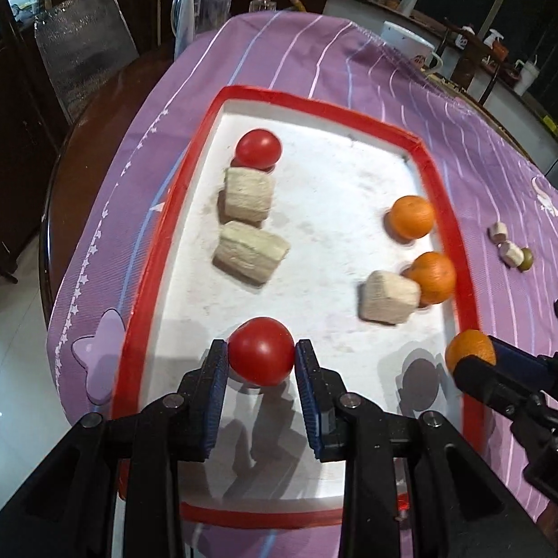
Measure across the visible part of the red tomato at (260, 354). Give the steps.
True size ≈ 3.2 cm
Endpoints: (260, 317), (260, 387)
Size in pixels = 387 − 317 = 70 px
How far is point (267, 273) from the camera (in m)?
0.143
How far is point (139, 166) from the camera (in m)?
0.186
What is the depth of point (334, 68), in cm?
27.2
